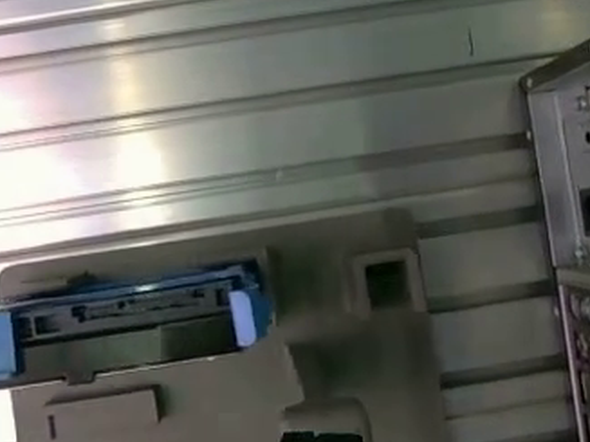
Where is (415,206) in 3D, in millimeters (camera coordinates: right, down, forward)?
(64, -8, 382)

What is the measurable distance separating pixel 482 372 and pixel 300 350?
0.322 feet

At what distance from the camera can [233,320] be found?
8.66 inches

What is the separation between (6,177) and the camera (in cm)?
37.2

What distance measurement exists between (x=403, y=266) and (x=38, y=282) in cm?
18.4

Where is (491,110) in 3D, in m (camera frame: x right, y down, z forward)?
(0.105, -0.059, 0.383)

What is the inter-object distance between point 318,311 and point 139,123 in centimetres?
13.6

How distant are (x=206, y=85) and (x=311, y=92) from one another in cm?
5.6

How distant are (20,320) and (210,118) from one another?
183 millimetres

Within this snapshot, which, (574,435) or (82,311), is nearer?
(82,311)

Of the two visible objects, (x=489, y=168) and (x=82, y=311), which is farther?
(x=489, y=168)

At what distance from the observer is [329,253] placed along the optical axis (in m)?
0.374

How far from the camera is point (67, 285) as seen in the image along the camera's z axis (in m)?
0.355

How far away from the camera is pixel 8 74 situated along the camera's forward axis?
37.3 centimetres

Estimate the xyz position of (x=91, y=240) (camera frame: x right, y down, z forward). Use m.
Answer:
(-0.107, 0.010, 0.373)

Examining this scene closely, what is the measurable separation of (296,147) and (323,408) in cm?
13.6

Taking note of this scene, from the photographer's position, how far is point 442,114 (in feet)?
1.254

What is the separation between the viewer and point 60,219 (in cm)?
37.4

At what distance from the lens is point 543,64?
1.262ft

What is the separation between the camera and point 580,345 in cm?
36.2
